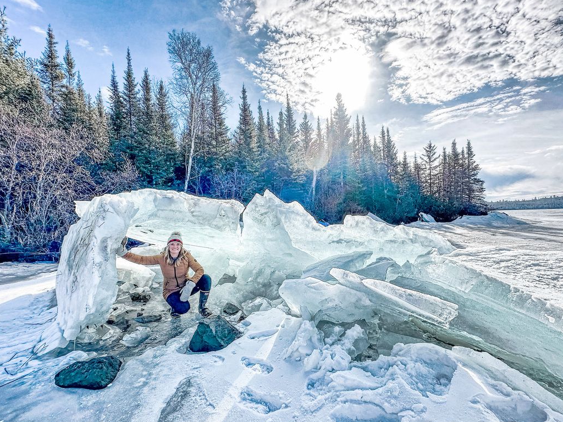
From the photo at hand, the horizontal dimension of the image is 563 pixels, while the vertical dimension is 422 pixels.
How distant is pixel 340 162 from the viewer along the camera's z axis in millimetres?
25785

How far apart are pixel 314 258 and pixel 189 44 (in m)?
13.6

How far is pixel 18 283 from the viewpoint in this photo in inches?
181

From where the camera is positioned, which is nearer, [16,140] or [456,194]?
[16,140]

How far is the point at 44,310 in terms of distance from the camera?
3.41m

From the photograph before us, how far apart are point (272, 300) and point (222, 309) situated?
81cm

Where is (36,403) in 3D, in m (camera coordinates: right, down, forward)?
(-1.89, 1.49, 1.81)

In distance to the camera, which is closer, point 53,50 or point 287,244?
point 287,244

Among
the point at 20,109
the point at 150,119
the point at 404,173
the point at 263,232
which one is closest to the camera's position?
the point at 263,232

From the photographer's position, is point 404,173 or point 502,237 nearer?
point 502,237

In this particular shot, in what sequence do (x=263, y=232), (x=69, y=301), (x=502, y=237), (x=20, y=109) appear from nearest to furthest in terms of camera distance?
(x=69, y=301) < (x=263, y=232) < (x=502, y=237) < (x=20, y=109)

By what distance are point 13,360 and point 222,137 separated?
18410 mm

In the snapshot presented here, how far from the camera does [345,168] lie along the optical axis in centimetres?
2550

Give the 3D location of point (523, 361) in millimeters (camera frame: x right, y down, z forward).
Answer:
(2292, 1422, 2153)

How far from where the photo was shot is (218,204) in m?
4.06

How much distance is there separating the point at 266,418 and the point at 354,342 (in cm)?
129

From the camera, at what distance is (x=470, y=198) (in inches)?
1150

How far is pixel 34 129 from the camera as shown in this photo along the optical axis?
8.01 metres

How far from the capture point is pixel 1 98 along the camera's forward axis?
8838 mm

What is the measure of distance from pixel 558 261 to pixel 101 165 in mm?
17130

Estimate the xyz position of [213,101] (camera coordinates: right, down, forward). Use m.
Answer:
(-4.23, -6.80, 14.71)

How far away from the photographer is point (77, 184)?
9.04 meters

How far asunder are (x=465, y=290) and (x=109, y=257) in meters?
4.32
